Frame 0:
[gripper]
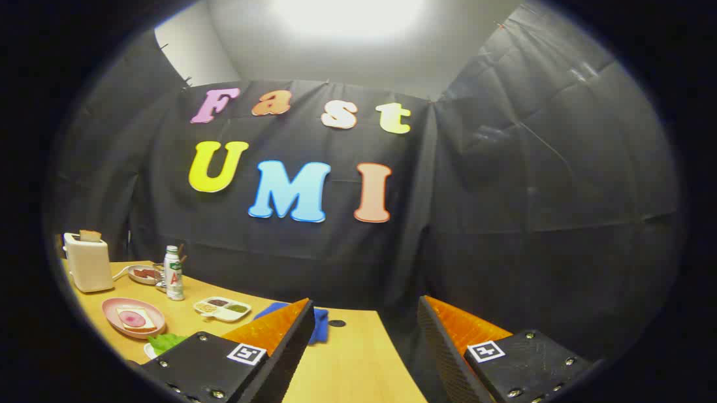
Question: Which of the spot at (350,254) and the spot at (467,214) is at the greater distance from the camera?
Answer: spot at (350,254)

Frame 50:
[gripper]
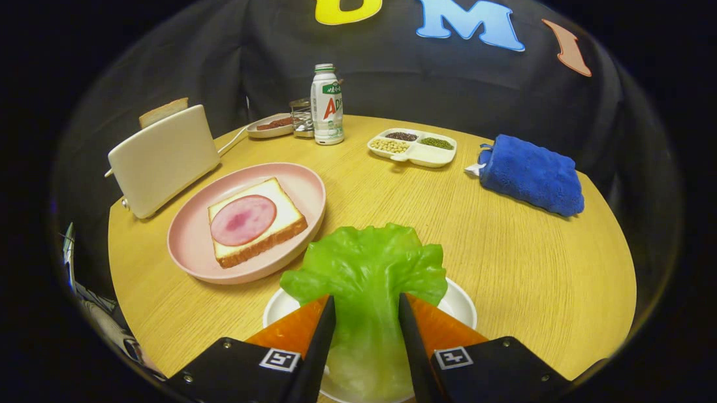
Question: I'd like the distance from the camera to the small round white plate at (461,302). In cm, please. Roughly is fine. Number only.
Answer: 12

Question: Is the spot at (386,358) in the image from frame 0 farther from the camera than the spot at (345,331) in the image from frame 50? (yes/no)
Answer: yes

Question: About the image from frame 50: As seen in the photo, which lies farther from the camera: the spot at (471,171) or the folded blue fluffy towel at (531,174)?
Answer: spot at (471,171)

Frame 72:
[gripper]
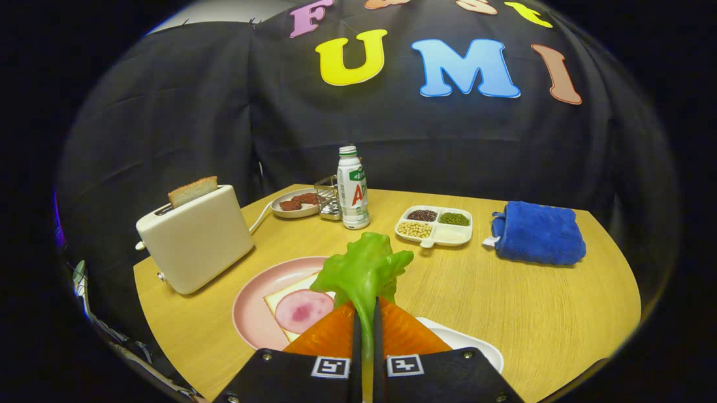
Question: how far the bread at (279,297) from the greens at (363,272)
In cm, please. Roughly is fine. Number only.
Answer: 18

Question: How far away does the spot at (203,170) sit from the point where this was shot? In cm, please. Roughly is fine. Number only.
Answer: 70

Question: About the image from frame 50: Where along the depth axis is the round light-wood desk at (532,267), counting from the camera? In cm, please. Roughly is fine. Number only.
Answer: 15

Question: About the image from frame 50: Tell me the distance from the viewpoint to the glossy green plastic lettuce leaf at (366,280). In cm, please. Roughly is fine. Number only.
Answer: 14

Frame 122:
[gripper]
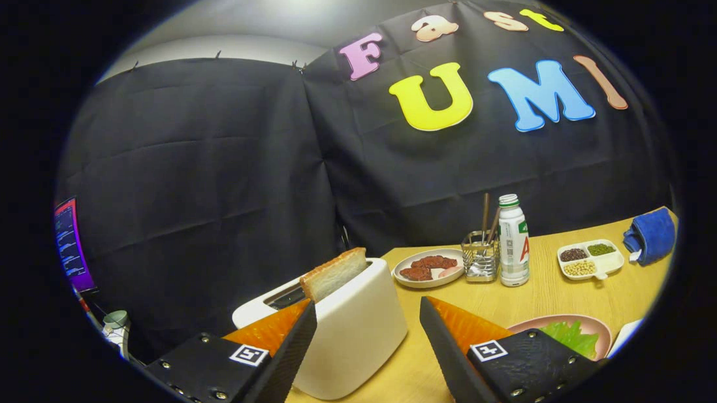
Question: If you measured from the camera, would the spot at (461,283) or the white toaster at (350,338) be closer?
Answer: white toaster at (350,338)

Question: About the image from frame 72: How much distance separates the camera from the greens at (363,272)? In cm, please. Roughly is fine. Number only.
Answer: 14

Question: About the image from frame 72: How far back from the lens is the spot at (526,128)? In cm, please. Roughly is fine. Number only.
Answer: 46

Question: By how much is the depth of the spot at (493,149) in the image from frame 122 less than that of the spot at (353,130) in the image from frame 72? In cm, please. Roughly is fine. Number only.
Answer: 18

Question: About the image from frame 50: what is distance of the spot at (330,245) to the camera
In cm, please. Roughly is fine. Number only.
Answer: 17

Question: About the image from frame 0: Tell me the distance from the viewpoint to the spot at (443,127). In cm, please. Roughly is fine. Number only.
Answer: 87

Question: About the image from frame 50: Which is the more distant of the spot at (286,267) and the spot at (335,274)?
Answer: spot at (286,267)

